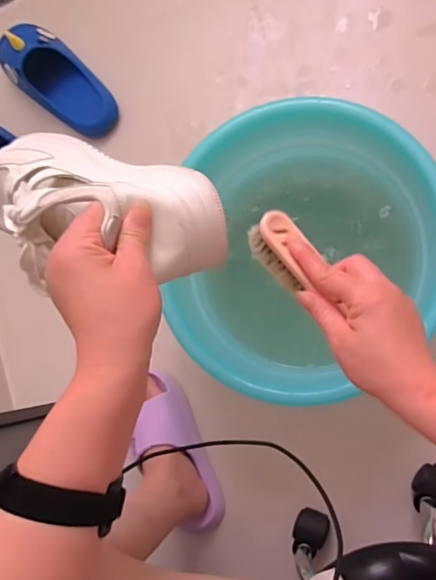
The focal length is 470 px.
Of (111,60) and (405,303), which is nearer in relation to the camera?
(405,303)

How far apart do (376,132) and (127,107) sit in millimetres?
441

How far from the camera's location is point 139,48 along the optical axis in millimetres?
851

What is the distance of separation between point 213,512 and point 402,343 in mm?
506

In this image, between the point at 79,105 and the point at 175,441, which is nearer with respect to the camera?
the point at 175,441

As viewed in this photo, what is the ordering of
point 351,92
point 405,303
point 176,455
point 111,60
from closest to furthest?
point 405,303 → point 176,455 → point 351,92 → point 111,60

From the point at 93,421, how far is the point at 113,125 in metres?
0.659

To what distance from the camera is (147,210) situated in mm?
353

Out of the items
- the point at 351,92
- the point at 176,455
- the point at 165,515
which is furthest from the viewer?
the point at 351,92

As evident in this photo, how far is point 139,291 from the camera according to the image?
31.5cm

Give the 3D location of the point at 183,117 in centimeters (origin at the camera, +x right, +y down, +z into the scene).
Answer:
(-5.2, -27.4, 80.3)

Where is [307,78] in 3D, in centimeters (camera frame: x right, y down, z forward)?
(14.7, -33.6, 77.8)

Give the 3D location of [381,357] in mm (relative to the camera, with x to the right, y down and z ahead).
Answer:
(120, 50, 329)

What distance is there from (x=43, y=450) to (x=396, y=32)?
775 millimetres

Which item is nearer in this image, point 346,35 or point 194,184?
point 194,184

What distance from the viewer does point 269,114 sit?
2.024ft

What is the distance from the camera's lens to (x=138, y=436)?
2.311 feet

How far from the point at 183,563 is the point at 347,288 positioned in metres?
0.561

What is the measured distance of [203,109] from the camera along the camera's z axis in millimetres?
799

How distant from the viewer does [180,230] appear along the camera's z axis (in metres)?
0.359

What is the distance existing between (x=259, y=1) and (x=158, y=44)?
0.179 metres

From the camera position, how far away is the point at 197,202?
0.366m

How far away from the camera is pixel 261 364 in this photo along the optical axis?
58.5 centimetres
